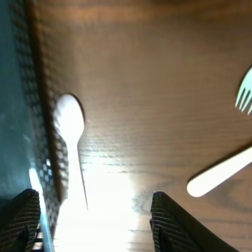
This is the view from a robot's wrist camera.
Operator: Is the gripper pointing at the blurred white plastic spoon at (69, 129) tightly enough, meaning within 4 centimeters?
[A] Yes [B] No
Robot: [B] No
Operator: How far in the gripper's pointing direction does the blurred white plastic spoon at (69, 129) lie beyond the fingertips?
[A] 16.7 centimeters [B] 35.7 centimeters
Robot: [A] 16.7 centimeters
